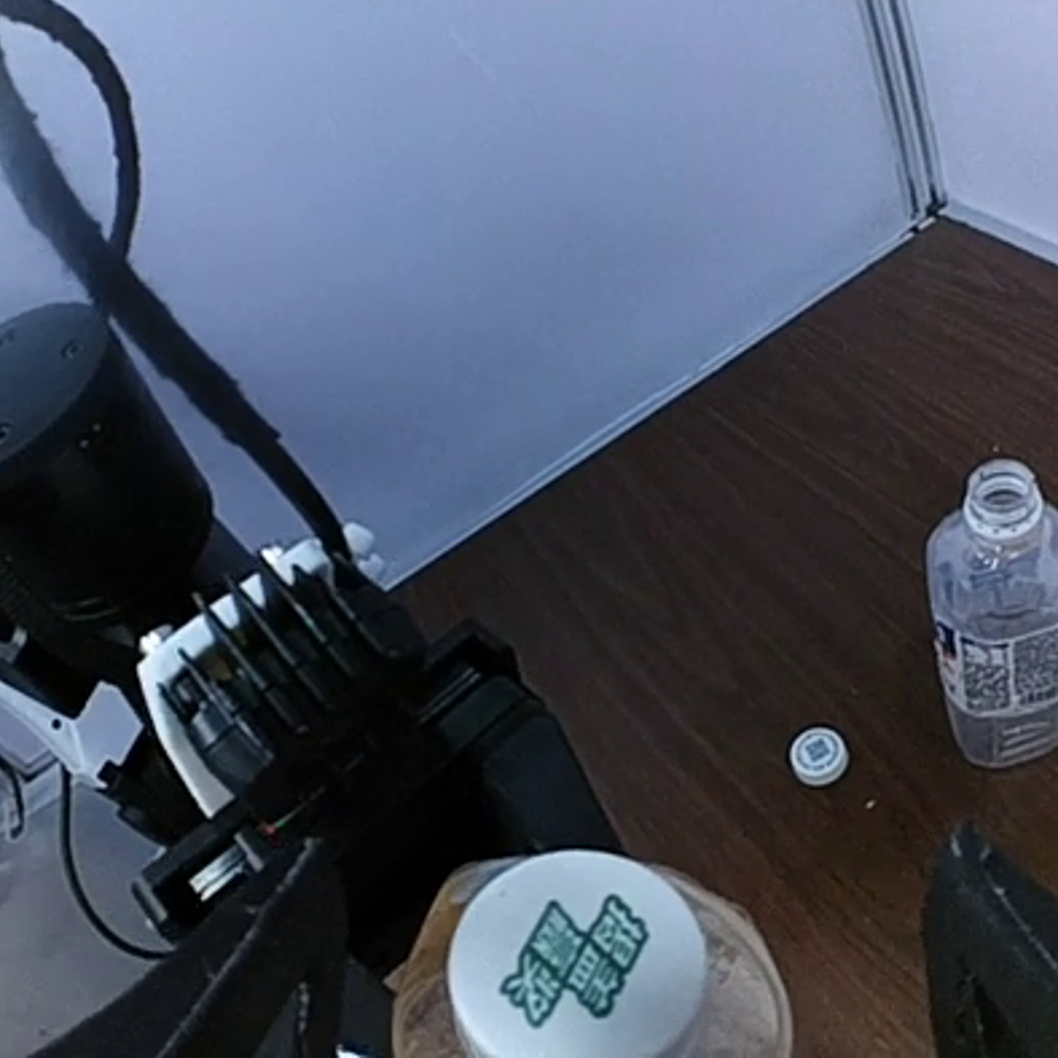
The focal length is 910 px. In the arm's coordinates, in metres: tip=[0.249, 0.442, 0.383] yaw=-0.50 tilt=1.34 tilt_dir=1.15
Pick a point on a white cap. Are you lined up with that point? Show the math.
White cap: at (581, 951)
Where the gripper would land if it went straight down: (634, 895)
Offset right in the picture ≈ -0.005 m
Offset up in the picture ≈ -0.007 m
Picture right, in the arm's axes = (cos(yaw), sin(yaw)) = (cos(-0.50), sin(-0.50)) = (0.878, -0.479)
Picture up, in the arm's axes = (-sin(yaw), cos(yaw)) = (0.479, 0.878)
Move = offset right · picture right + offset up · picture up = -0.005 · (0.878, -0.479) + (-0.007) · (0.479, 0.878) = (-0.008, -0.004) m
Goal = tip + move = (0.249, 0.442) + (-0.008, -0.004) = (0.241, 0.438) m
Length of the move = √((-0.008)² + (-0.004)²) = 0.009 m
Lined up (within 0.02 m)? 0.009 < 0.02, so yes
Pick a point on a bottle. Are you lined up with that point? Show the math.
Bottle: at (1002, 559)
Where the gripper would land if it went straight down: (634, 895)
Offset right in the picture ≈ 0.087 m
Offset up in the picture ≈ 0.183 m
Picture right, in the arm's axes = (cos(yaw), sin(yaw)) = (cos(-0.50), sin(-0.50)) = (0.878, -0.479)
Picture up, in the arm's axes = (-sin(yaw), cos(yaw)) = (0.479, 0.878)
Move = offset right · picture right + offset up · picture up = 0.087 · (0.878, -0.479) + 0.183 · (0.479, 0.878) = (0.164, 0.119) m
Goal = tip + move = (0.249, 0.442) + (0.164, 0.119) = (0.413, 0.561) m
Length of the move = √(0.164² + 0.119²) = 0.203 m
Lined up (within 0.02 m)? 0.203 ≥ 0.02, so no
